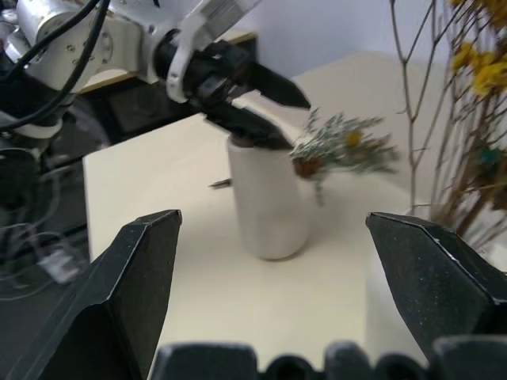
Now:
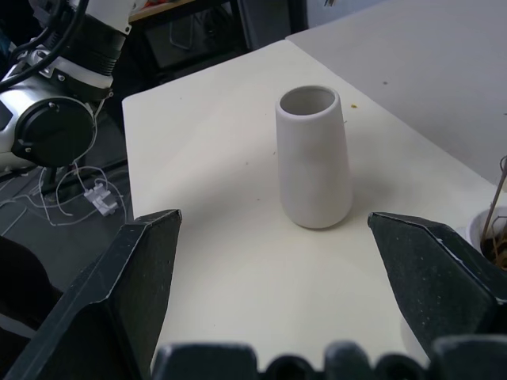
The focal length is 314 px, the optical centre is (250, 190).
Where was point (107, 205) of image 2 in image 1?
[67, 272]
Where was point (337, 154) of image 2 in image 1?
[287, 182]
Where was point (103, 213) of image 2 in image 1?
[62, 281]
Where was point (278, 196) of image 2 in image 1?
[240, 233]
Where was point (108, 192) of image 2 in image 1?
[69, 258]
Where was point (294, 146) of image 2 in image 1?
[248, 178]
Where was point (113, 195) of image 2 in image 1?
[75, 260]
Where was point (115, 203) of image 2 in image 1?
[76, 269]
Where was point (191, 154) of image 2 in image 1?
[154, 202]
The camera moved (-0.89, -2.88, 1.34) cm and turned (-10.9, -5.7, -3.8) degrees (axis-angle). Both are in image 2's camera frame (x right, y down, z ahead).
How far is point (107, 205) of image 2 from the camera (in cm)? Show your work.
Match in image 1: (67, 272)
Lens distortion: small
Corrected for the turn = (67, 272) rotated by (10.9, 5.7, 3.8) degrees = (108, 198)
Parallax in y = 198 - 205 = -7 px, too small to triangulate
Depth by eye ≈ 135.5 cm
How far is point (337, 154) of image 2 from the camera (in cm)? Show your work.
Match in image 1: (287, 182)
Lens distortion: small
Corrected for the turn = (287, 182) rotated by (10.9, 5.7, 3.8) degrees = (323, 124)
Parallax in y = 124 - 154 = -30 px
Pixels from centre = 124 - 190 = -66 px
Depth = (focal length * move down - pixels from centre * move ahead) / parallax = (314 * (-2.88) - (-66) * 1.34) / (-30) = (-904.32 - (-88.44)) / (-30) = -815.88 / (-30) = 27.2 cm
